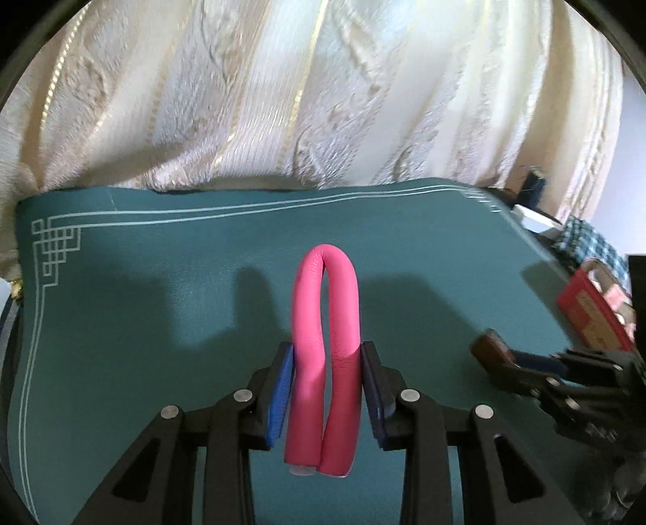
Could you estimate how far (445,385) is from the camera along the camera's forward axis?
0.503 ft

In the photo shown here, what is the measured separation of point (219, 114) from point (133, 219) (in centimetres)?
15.9

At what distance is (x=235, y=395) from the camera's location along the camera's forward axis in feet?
0.26

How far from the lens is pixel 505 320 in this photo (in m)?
0.20

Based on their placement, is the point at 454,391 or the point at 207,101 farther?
the point at 207,101

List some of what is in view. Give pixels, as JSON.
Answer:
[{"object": "folded pink foam curler", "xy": [325, 351]}]

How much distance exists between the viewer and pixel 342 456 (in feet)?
0.27

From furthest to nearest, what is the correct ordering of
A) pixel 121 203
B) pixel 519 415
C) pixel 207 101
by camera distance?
pixel 121 203
pixel 207 101
pixel 519 415

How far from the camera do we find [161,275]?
202mm

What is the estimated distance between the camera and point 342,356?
0.11m

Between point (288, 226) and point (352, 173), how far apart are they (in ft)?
0.44

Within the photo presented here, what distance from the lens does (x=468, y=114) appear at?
322 millimetres

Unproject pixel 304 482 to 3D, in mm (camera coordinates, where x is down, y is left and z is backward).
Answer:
(112, 12, -106)

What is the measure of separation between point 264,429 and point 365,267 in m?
0.19

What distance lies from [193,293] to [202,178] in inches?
5.66

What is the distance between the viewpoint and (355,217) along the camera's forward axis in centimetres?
29.7

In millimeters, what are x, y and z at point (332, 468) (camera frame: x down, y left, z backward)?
(75, -3, -81)

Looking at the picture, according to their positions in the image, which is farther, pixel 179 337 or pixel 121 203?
pixel 121 203
